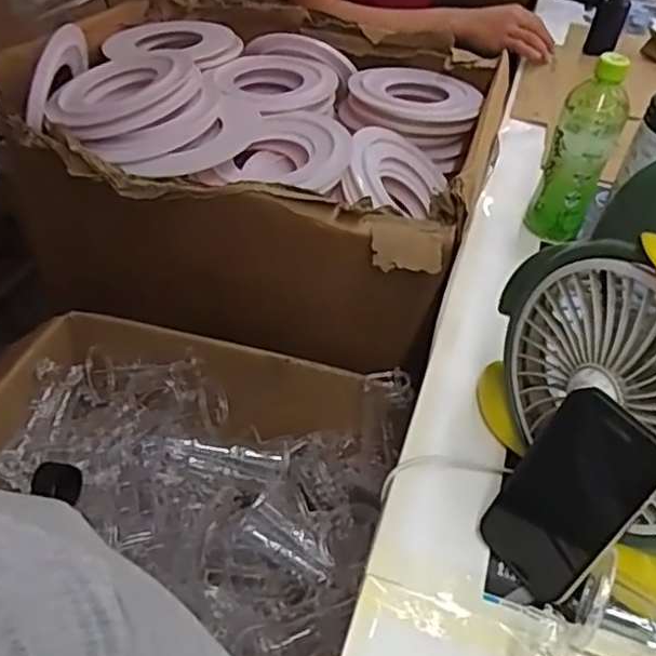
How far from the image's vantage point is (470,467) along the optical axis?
0.559 m

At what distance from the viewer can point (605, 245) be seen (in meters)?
0.453

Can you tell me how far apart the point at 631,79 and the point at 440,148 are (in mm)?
524

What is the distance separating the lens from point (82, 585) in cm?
24.6

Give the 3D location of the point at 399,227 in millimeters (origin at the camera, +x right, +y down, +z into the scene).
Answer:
(80, -113, 767)

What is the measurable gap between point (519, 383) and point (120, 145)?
54.8cm

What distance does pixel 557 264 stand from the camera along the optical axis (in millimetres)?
493

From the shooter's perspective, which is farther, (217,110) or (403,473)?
(217,110)

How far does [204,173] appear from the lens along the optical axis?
0.799 meters

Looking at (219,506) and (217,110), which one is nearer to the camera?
(219,506)

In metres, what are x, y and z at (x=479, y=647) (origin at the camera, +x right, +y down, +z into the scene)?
(0.101, 0.214, 0.466)

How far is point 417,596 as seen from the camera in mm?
488

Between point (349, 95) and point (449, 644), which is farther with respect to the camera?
point (349, 95)

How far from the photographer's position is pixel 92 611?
24.6 centimetres

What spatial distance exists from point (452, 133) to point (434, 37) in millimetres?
174

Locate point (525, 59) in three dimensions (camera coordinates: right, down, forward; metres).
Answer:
(0.325, -0.440, 1.113)

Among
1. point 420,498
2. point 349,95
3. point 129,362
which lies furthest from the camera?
point 349,95

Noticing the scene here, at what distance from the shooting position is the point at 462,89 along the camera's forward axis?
1032mm

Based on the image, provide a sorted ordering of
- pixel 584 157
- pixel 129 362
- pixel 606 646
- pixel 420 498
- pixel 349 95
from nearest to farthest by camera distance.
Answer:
pixel 606 646, pixel 420 498, pixel 584 157, pixel 129 362, pixel 349 95

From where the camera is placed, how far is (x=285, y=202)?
75.7 cm

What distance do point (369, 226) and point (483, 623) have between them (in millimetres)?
437

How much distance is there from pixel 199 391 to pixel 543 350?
434 millimetres

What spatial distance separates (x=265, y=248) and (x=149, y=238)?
0.464ft
